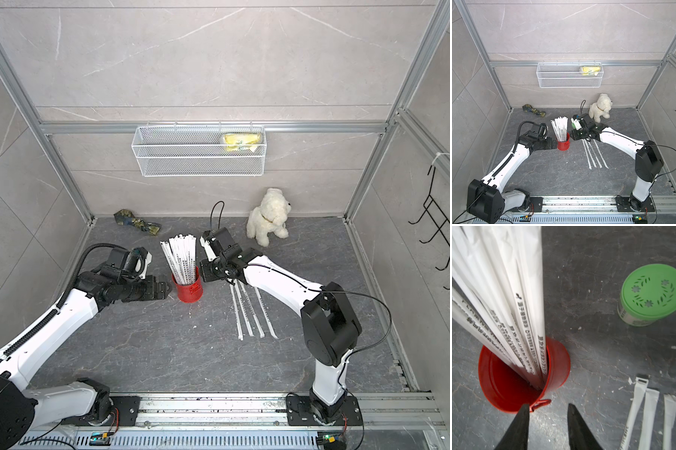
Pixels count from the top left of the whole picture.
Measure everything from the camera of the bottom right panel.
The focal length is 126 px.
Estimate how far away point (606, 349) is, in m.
0.210
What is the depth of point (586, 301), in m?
0.235
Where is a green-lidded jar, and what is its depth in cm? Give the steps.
Location: (652, 292)
Opposite edges: (637, 268), (662, 317)
Size in the image = √((662 − 637)² + (317 − 268)²) = 55 px
Actual size ≈ 6.8 cm
Distance = focal length × actual size / size in the image = 126 × 6.8 / 55 = 15.6 cm
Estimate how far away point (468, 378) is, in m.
0.306
